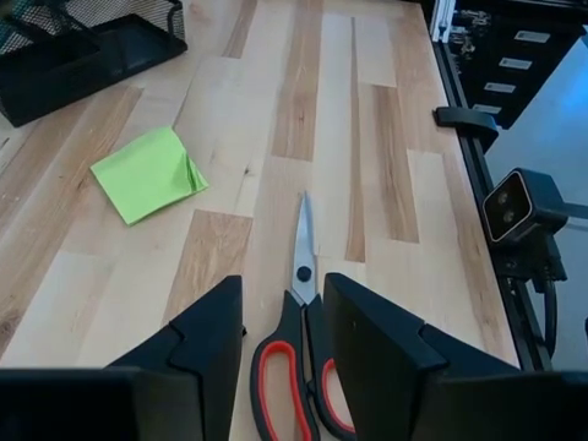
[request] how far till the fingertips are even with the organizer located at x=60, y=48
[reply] 361 millimeters.
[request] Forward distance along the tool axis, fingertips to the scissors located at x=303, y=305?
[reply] 138 millimeters.
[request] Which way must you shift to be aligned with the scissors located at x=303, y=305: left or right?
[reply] Right.
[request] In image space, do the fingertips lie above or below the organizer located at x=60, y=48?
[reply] Below.
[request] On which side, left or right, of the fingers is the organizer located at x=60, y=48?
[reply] Left.
